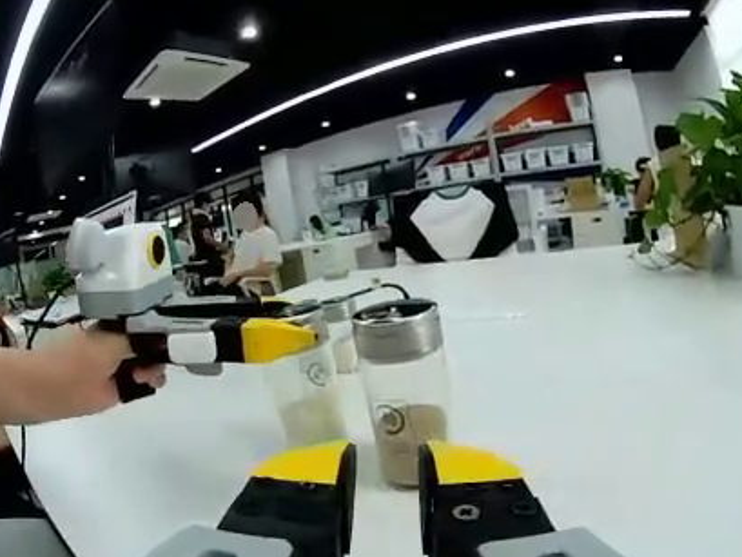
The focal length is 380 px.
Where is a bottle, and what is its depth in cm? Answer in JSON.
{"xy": [396, 334], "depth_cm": 20.9}
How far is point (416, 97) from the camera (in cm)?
521.4
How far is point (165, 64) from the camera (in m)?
2.38
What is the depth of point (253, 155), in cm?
564.3
